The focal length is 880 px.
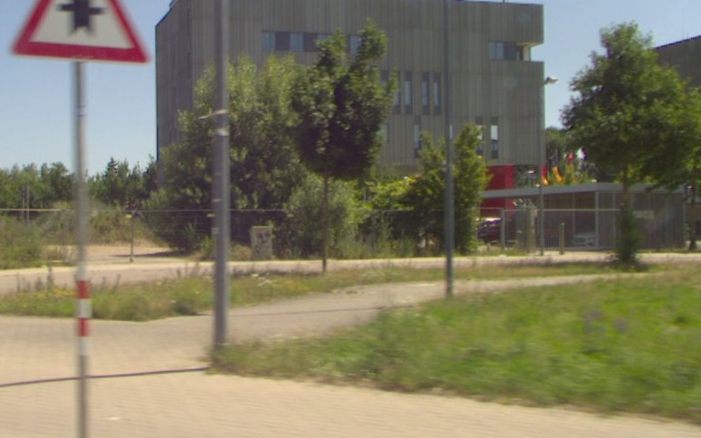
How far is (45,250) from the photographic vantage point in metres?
30.9

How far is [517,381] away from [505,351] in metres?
1.21

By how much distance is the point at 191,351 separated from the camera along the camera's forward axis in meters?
9.64

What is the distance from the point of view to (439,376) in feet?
24.6

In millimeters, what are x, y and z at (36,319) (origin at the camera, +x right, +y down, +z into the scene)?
(-5130, 1594, 13715)

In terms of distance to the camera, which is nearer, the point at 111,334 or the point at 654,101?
the point at 111,334

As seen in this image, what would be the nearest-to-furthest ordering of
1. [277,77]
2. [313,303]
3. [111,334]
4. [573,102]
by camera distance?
[111,334]
[313,303]
[573,102]
[277,77]

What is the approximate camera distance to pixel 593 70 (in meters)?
28.6

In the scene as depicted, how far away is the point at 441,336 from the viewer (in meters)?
10.1

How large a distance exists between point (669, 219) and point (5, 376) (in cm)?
4661

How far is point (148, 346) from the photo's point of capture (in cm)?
1008

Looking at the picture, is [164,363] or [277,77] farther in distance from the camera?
[277,77]

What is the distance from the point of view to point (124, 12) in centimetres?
476

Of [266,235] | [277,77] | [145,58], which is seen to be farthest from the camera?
[277,77]

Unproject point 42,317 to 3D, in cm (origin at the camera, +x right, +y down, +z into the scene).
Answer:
(-518, 160, 1414)

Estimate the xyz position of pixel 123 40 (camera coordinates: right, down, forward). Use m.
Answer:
(-1.27, -0.96, 4.76)

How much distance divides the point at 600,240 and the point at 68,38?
46.3 metres

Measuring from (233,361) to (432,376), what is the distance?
193cm

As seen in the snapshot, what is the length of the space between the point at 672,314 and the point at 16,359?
32.3ft

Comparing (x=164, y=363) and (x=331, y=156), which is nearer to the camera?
(x=164, y=363)

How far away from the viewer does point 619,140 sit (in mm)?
27795

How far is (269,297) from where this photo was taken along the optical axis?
17.1 metres

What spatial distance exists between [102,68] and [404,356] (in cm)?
424
